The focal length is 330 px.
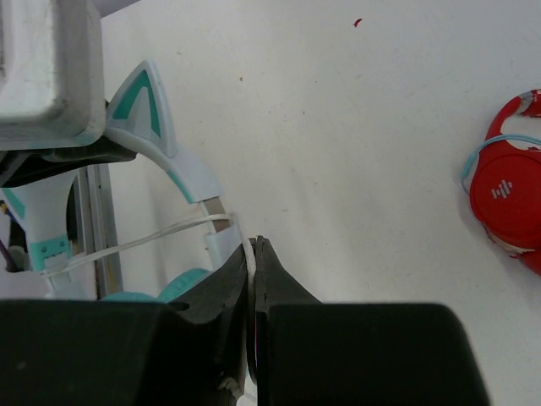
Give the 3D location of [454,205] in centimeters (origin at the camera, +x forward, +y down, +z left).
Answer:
(32.5, -0.2, -18.2)

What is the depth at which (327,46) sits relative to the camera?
430mm

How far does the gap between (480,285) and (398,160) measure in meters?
0.144

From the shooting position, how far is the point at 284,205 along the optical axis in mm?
367

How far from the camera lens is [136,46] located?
514 mm

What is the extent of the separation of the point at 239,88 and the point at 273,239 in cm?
21.4

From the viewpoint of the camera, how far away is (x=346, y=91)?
0.399m

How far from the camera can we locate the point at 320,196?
361 millimetres

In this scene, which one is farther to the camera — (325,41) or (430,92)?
(325,41)

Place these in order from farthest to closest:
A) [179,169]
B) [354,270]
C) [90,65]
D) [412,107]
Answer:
[412,107], [354,270], [179,169], [90,65]

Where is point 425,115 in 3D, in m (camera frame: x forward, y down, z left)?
(0.365, -0.103, -0.172)

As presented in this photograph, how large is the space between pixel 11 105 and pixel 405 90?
0.394m

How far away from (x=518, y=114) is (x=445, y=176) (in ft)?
0.319

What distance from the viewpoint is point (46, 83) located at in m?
0.068

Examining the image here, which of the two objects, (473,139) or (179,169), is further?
(473,139)

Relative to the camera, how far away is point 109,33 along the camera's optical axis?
54.1 cm

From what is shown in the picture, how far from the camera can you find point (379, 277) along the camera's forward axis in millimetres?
319
